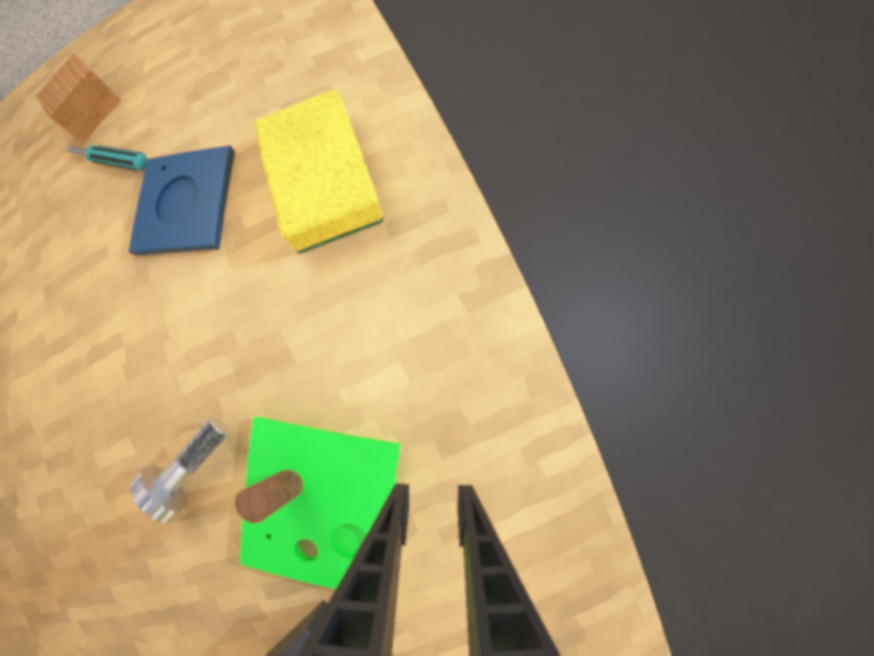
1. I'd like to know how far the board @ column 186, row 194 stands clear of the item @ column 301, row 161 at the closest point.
2.7 cm
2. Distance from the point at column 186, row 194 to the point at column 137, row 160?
6.1 cm
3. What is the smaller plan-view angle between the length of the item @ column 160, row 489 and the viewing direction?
46°
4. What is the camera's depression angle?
82°
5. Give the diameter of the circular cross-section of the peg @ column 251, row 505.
1.8 cm
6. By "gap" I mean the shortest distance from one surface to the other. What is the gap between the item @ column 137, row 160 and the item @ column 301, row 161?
10.7 cm
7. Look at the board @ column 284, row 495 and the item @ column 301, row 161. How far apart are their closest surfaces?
10.5 cm
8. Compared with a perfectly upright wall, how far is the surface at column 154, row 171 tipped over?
89°
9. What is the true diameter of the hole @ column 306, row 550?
1.5 cm
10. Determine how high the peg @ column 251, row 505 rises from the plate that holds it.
5.7 cm
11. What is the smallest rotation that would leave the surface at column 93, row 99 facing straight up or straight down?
90°
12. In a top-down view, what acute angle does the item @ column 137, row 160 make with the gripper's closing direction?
17°
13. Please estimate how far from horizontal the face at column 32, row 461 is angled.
0°
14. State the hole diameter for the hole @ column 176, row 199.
3.8 cm
